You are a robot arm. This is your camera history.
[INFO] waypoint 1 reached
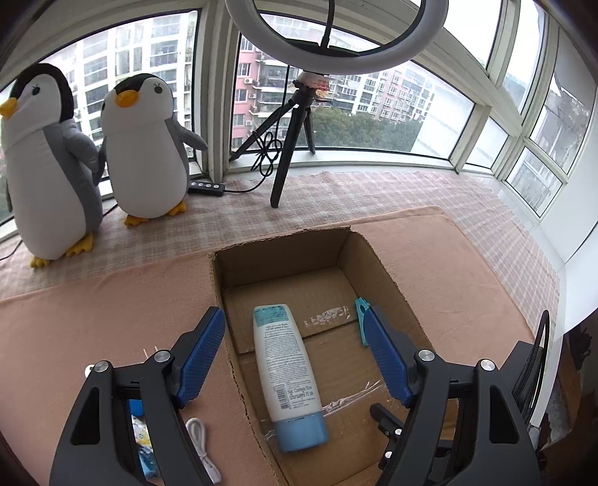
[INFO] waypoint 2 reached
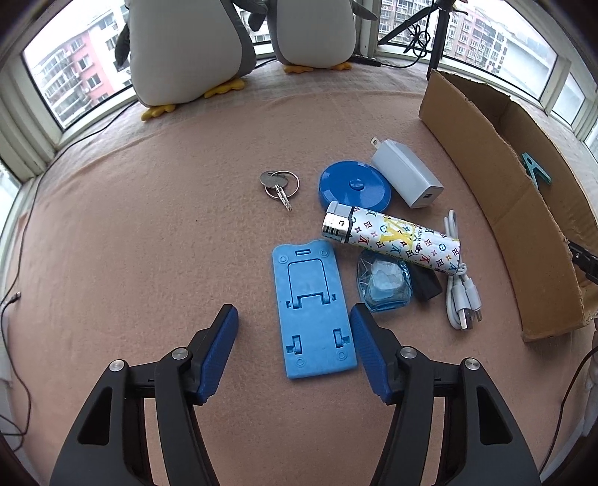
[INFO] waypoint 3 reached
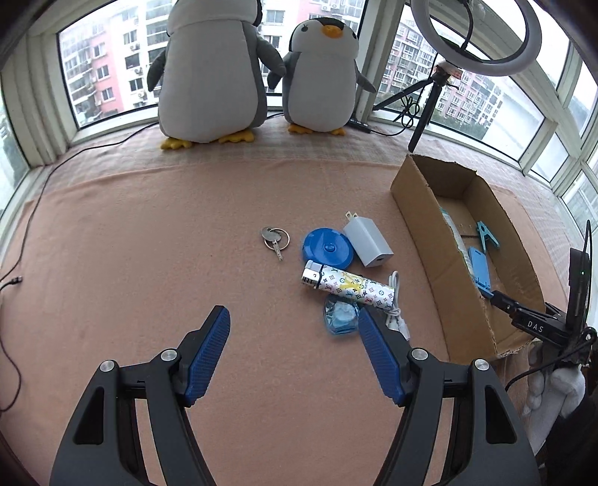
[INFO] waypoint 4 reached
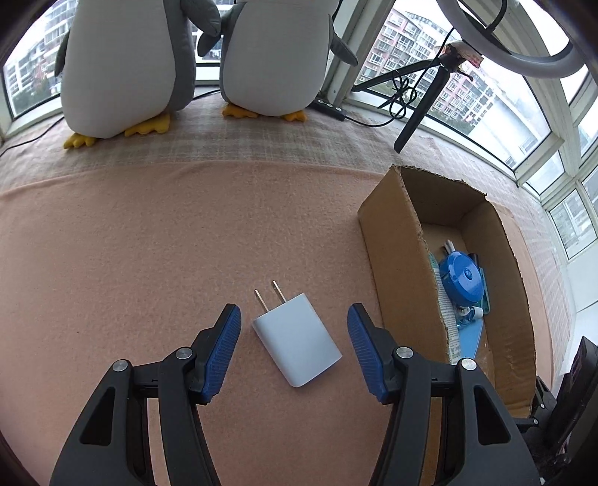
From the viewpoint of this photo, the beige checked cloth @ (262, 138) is 222mm away.
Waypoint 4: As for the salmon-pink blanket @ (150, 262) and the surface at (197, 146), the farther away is the surface at (197, 146).
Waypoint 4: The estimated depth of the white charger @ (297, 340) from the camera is 121mm.
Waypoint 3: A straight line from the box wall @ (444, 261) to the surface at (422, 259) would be 39mm long.
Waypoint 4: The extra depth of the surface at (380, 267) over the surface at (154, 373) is 100mm.
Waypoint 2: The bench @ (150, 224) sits 153mm from the camera.
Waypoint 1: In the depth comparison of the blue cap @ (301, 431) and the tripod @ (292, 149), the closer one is the blue cap.
